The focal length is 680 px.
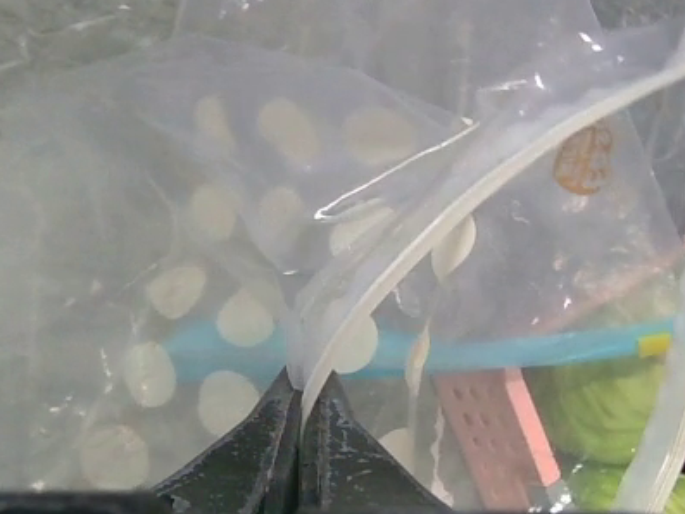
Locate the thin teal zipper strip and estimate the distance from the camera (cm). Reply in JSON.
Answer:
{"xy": [515, 354], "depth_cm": 30.3}

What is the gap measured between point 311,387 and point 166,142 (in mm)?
239

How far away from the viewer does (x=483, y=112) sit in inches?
16.98

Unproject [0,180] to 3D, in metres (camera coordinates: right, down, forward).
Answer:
(-0.152, -0.034, 0.301)

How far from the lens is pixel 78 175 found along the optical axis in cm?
31.6

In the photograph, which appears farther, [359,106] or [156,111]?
[359,106]

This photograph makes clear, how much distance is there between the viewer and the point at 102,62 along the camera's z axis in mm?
332

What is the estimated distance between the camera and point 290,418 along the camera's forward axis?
0.11m

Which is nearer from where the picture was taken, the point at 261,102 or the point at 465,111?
the point at 261,102

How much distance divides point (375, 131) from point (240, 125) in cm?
7.9

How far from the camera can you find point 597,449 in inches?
13.10

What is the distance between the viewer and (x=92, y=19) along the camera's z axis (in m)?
0.34

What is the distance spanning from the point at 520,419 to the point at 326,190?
15.5 cm

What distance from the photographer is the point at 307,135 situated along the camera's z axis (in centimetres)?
37.1

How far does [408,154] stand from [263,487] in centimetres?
32.8

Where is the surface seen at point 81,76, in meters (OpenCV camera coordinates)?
(-0.124, -0.086, 0.327)

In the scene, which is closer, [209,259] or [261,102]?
[209,259]

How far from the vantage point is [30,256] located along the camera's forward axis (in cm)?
29.9
